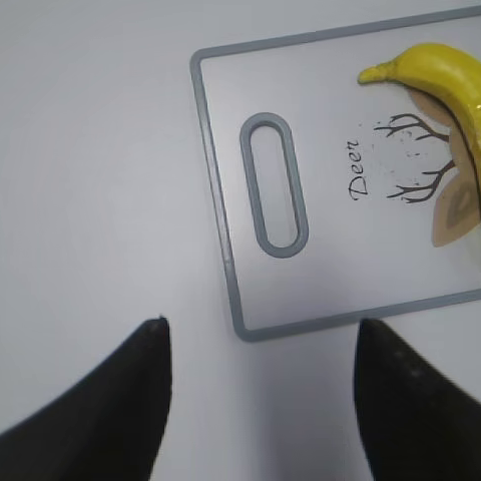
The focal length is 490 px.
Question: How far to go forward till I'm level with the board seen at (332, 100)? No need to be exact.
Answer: approx. 29 cm

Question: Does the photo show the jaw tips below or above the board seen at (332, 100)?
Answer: below

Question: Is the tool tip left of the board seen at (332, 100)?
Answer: yes

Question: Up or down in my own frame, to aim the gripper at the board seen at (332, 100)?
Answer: up

